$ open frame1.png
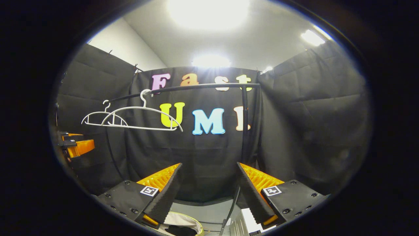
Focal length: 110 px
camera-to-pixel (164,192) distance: 6.6 cm
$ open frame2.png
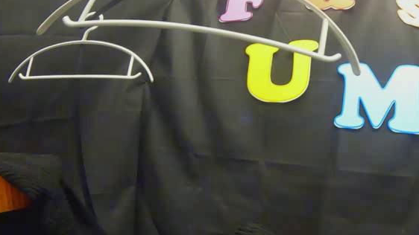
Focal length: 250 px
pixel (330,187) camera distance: 73.6 cm
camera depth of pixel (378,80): 72.6 cm
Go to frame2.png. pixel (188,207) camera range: 102.5 cm
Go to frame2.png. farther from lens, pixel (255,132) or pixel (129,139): Pixel (129,139)
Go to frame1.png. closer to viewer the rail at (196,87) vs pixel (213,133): The rail at (196,87)
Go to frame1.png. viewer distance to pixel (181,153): 104.2 cm
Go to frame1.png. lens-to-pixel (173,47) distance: 182.6 cm
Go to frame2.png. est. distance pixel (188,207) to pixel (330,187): 64.0 cm
